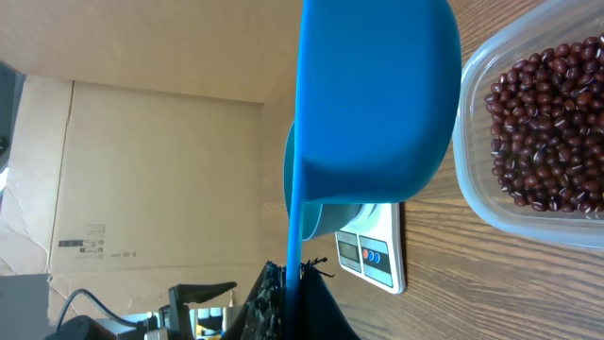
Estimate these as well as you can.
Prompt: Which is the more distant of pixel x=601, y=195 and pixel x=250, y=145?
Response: Pixel x=250, y=145

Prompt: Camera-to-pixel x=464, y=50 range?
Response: 11.2 inches

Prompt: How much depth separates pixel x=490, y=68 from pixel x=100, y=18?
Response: 17.9 inches

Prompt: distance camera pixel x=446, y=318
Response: 11.7 inches

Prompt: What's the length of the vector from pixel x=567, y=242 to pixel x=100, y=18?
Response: 32.3 inches

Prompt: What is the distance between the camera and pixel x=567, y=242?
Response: 5.6 inches

